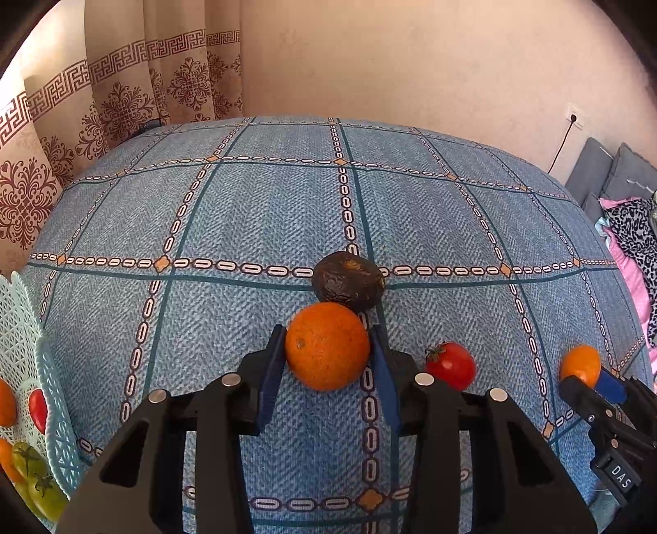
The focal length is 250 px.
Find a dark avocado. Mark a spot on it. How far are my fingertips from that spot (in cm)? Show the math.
Where the fingertips would meet: at (325, 335), depth ≈ 13.1 cm
Dark avocado: at (348, 280), depth ≈ 12.2 cm
Ahead = object depth − fingertip depth = 12.2 − 13.1 = -0.9 cm
Right of the fingertips ≈ 1.1 cm
Down from the fingertips ≈ -3.0 cm
Straight-line distance = √(ahead² + right² + down²) = √((-0.9)² + 1.1² + (-3.0)²) = 3.3 cm
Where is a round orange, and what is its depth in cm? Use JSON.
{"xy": [327, 346], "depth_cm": 9.6}
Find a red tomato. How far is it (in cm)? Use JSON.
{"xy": [450, 365], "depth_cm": 10.2}
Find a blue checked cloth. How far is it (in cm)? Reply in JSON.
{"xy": [254, 213], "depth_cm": 17.3}
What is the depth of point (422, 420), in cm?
6.2
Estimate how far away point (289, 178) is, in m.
0.20
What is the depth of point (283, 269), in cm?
14.8
